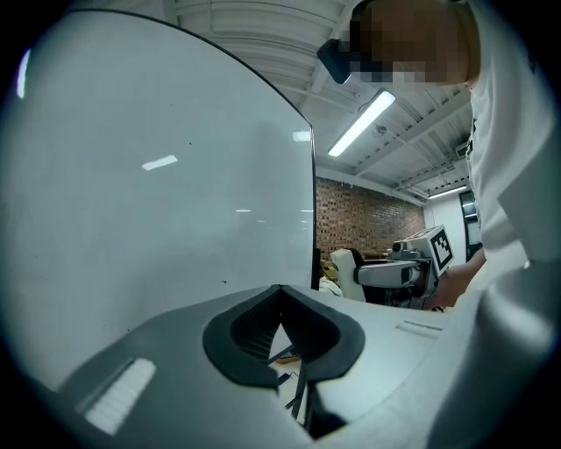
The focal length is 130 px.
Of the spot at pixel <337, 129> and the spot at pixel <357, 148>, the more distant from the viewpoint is the spot at pixel <357, 148>.
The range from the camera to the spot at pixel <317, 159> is 2.47 meters.
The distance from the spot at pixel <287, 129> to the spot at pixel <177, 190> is 0.42 meters.
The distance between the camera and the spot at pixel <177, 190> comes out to 0.18 meters.
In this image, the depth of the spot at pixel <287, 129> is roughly 0.42 meters.
